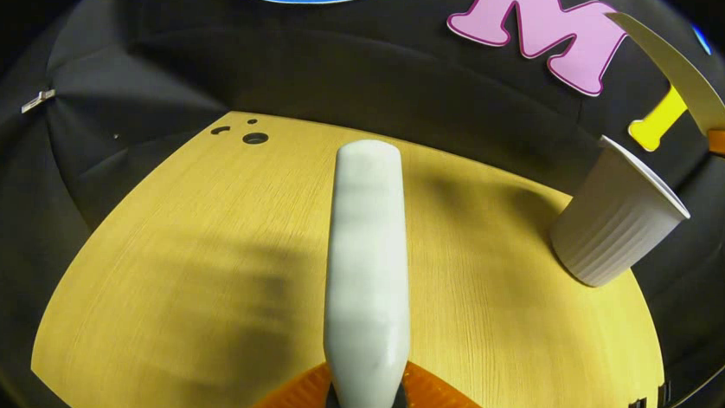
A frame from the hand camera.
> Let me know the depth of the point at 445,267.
338 millimeters
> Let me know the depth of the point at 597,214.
309 millimeters
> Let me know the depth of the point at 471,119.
530 millimeters
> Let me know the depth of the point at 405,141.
609 millimeters
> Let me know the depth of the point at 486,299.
302 millimeters
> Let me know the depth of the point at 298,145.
522 millimeters
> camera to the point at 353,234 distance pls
119 millimeters
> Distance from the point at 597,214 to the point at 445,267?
265 millimeters
